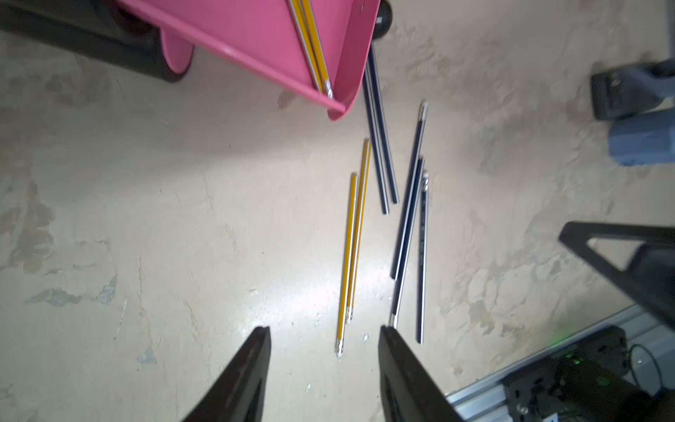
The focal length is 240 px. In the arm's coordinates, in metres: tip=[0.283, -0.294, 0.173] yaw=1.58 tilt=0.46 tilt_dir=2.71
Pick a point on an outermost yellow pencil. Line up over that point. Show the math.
Outermost yellow pencil: pixel (310, 21)
Where the gripper would land: (298, 250)
Offset right in the image: about 0.006 m
Offset up in the image: about 0.180 m
Image right, in the arm's axes = (cos(yaw), sin(yaw)) = (cos(1.58), sin(1.58)) = (-0.009, 1.000)
Image up, in the arm's axes = (-sin(yaw), cos(yaw)) = (-1.000, -0.009)
Move = offset right * image right + offset up * image up = 0.006 * (-0.009, 1.000) + 0.180 * (-1.000, -0.009) = (-0.180, 0.004) m
Goal = tip + move = (0.283, -0.294) + (-0.180, 0.004) = (0.103, -0.290) m
Distance to move = sqrt((-0.180)^2 + 0.004^2) = 0.180 m
Already lined up (within 0.02 m)? 0.180 >= 0.02, so no
